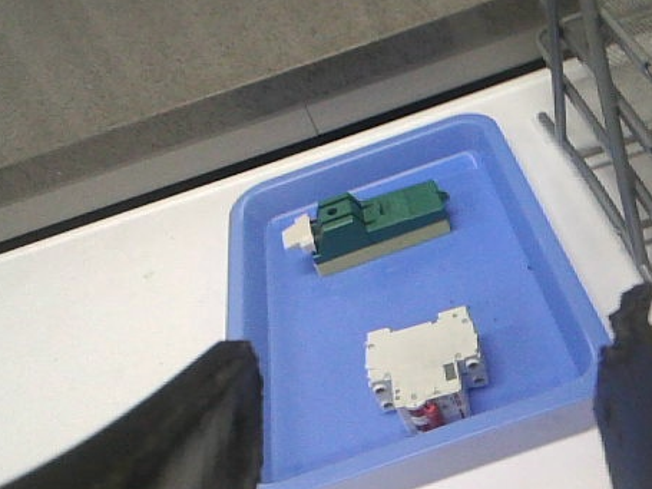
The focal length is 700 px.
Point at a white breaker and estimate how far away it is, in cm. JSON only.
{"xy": [422, 367], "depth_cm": 45.7}
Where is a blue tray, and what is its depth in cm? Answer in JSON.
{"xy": [502, 264], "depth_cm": 55.7}
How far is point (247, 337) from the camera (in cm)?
53.9
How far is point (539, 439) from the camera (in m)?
0.436
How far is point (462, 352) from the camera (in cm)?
45.9
